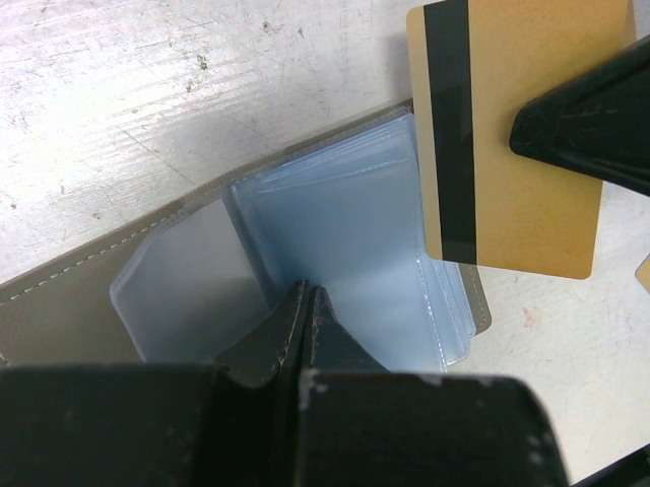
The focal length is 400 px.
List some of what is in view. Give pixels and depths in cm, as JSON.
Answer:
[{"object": "gold-tan credit card", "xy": [505, 130], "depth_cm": 11.4}]

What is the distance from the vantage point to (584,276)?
12.2 centimetres

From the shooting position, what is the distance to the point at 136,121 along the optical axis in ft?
0.410

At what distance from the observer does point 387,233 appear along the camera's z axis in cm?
15.3

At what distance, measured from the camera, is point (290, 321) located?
0.104 meters

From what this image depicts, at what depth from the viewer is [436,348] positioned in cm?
17.2

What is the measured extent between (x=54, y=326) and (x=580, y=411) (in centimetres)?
25.8

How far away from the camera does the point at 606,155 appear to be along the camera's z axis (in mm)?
97

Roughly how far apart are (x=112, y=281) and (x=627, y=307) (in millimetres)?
244

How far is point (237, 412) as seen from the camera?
44 mm

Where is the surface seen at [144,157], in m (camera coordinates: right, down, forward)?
(-0.058, -0.029, 0.128)

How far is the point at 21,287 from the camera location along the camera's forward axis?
128mm

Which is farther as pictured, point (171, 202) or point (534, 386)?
point (534, 386)

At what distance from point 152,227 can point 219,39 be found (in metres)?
0.065

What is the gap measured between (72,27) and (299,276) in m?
0.104

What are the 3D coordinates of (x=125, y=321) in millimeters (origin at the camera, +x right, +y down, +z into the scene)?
(-69, 26, 139)

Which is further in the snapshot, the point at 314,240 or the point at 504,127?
the point at 314,240

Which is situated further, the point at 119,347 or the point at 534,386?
the point at 534,386
